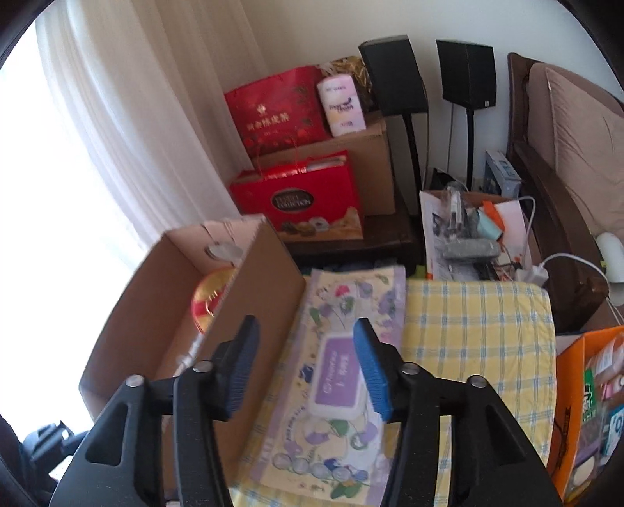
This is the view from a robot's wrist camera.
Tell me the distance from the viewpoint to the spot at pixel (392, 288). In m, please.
approximately 0.312 meters
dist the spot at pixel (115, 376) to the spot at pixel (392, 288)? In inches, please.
approximately 18.6 inches
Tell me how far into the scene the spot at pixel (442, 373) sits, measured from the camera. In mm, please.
approximately 226 millimeters
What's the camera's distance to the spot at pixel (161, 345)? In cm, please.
approximately 37.1 centimeters
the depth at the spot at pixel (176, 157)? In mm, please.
approximately 401 millimeters
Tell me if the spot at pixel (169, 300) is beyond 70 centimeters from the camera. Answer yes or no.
no
